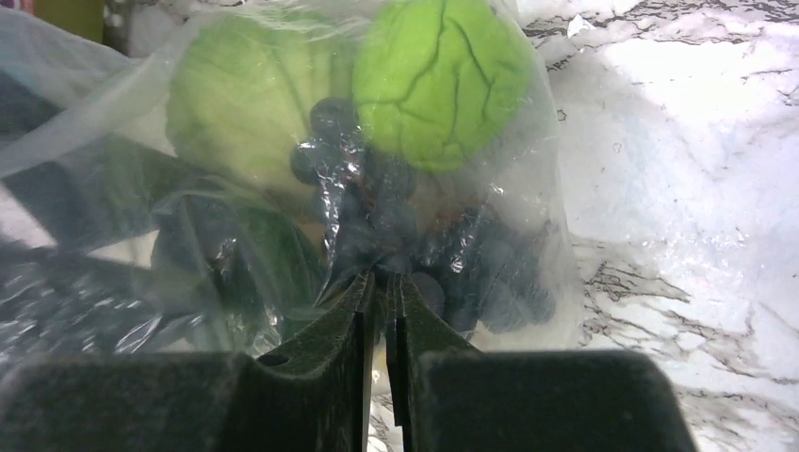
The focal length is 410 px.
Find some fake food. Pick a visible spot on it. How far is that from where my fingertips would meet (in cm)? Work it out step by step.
Where the fingertips would meet: at (383, 279), depth ≈ 14.9 cm
Fake food: at (438, 80), depth ≈ 15.1 cm
Ahead = object depth − fingertip depth = 15.1 − 14.9 = 0.2 cm
Right of the fingertips ≈ 2.0 cm
Down from the fingertips ≈ -7.3 cm
Total distance = √(ahead² + right² + down²) = √(0.2² + 2.0² + (-7.3)²) = 7.6 cm
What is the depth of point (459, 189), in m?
0.16
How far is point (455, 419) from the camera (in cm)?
3.1
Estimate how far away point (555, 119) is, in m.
0.18
